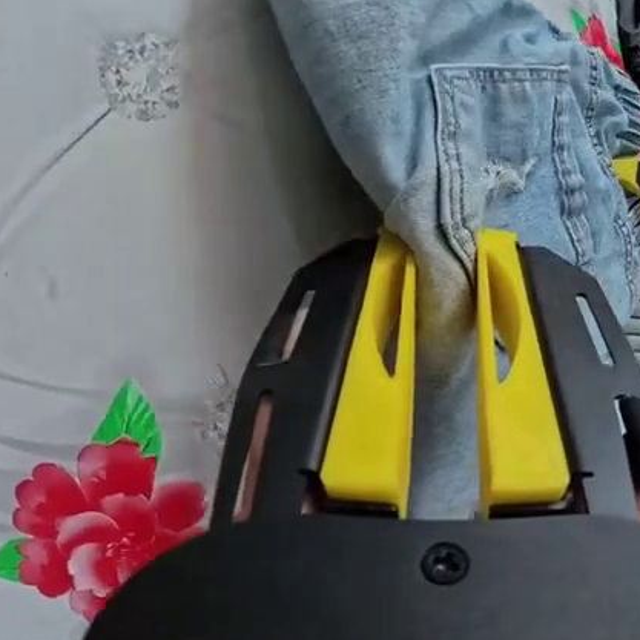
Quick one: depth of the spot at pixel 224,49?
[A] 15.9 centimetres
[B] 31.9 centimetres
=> A
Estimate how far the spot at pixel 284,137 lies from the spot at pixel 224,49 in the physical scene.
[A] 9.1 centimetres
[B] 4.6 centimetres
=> B
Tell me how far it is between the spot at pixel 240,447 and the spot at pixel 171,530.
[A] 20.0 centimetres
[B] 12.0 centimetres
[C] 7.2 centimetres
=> B
